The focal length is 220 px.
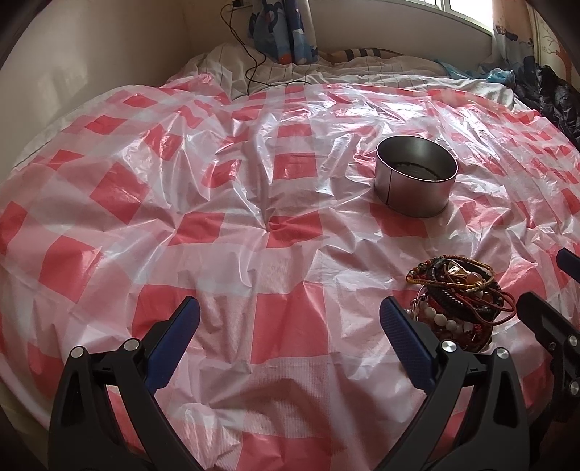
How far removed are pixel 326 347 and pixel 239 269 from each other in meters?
0.099

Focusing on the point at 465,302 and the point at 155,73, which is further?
the point at 155,73

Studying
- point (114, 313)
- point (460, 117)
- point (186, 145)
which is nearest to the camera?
point (114, 313)

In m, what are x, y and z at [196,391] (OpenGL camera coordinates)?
(-0.062, -0.106, -0.116)

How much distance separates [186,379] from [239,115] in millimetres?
465

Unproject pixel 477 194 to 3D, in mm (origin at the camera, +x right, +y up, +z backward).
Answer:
(241, 54, -205)

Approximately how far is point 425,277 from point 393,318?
0.289ft

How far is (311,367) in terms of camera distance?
0.110 m

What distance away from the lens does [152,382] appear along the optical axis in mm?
54

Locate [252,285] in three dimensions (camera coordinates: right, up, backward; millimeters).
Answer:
(-28, -39, -172)

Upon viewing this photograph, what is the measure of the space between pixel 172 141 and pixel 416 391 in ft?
1.232

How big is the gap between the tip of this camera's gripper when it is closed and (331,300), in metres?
0.036

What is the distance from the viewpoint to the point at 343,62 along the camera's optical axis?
0.730 metres

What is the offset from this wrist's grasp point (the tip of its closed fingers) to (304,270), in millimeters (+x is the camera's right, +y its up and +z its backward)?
(13, 8, -42)

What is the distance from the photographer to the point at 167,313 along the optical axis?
0.155 metres

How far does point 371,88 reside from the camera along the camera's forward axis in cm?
52.4

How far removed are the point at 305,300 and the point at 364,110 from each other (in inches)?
17.78

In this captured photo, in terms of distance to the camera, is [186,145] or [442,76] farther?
[442,76]

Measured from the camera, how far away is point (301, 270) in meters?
0.173

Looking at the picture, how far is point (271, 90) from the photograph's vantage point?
1.935ft

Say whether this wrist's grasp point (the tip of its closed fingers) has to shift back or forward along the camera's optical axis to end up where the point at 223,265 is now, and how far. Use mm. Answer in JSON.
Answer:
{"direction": "forward", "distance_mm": 57}

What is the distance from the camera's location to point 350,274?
0.166m

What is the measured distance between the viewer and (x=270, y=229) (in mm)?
233

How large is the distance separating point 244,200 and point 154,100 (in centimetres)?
29.9

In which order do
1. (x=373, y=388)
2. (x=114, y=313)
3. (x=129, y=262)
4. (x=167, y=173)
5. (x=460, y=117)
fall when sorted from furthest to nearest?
(x=460, y=117) → (x=167, y=173) → (x=129, y=262) → (x=114, y=313) → (x=373, y=388)

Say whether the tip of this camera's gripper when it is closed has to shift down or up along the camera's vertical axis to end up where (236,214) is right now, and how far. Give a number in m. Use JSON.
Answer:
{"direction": "up", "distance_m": 0.059}

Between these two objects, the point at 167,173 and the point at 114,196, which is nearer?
the point at 114,196
